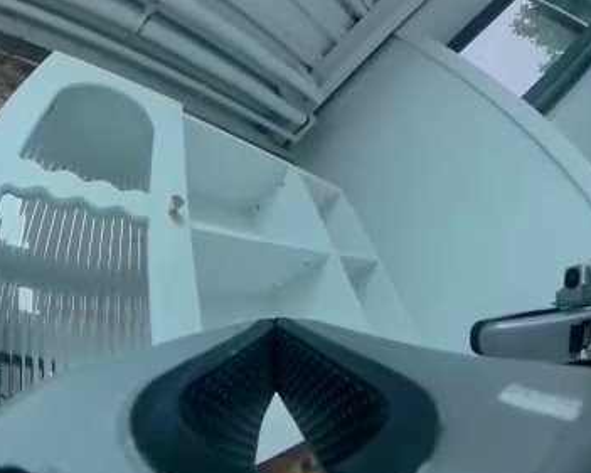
Which of the two, point x=332, y=175 or point x=169, y=59, is further from the camera? Tell me briefly.
=> My answer is point x=332, y=175.
Which is farther from the spot the photo was taken from, point x=81, y=115 or point x=100, y=39? Tell me briefly.
=> Point x=100, y=39, I'd say.
how far is point x=332, y=175 from point x=81, y=115 in real life
Tell me briefly.
=> Somewhere around 125.4 centimetres.
